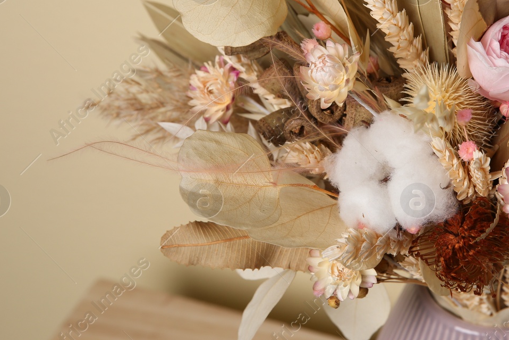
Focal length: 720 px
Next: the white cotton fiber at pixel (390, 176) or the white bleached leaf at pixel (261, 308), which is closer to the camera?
the white cotton fiber
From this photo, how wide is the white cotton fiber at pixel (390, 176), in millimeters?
about 60 mm
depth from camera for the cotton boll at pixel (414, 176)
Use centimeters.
about 33.5 cm
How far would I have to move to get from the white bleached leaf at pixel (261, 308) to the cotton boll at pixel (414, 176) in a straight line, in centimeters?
about 13.1 cm
